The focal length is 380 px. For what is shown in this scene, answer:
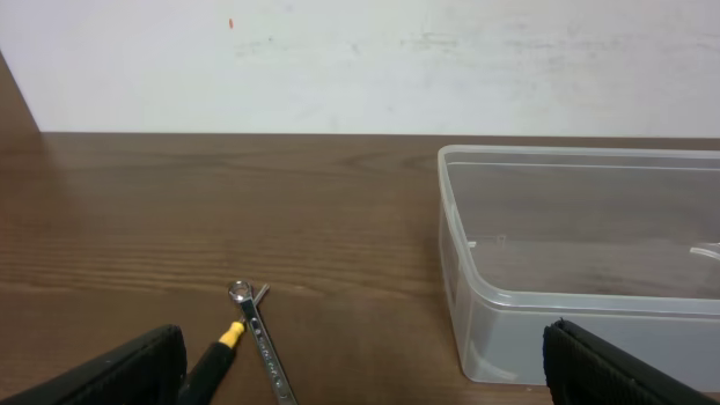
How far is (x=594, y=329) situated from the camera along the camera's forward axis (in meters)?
0.201

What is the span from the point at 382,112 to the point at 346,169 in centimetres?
13.7

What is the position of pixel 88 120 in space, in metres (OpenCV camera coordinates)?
(-0.484, -0.146, 0.673)

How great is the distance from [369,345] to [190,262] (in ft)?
0.674

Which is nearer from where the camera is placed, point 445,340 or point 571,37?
point 445,340

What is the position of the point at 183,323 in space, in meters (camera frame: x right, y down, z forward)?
(-0.146, 0.100, 0.312)

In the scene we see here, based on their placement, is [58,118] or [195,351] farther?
[58,118]

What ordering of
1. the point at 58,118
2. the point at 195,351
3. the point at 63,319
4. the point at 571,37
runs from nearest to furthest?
the point at 195,351, the point at 63,319, the point at 571,37, the point at 58,118

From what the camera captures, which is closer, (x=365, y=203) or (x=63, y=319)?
(x=63, y=319)

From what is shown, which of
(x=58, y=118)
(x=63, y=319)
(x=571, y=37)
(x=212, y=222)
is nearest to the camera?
(x=63, y=319)

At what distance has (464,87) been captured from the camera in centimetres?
57.5

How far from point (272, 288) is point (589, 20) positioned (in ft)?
1.757

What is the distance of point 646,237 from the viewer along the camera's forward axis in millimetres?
369

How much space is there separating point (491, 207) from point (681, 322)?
0.187 metres

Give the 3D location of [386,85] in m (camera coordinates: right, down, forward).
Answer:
(0.041, -0.184, 0.589)

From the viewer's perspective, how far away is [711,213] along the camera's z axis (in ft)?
1.137

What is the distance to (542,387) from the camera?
0.253m

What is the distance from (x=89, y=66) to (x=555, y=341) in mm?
766

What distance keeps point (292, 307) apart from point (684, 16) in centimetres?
62.5

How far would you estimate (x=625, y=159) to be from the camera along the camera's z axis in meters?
0.328

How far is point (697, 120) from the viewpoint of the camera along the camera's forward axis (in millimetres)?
572

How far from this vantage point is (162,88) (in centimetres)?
62.8

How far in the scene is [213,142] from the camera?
2.064 feet
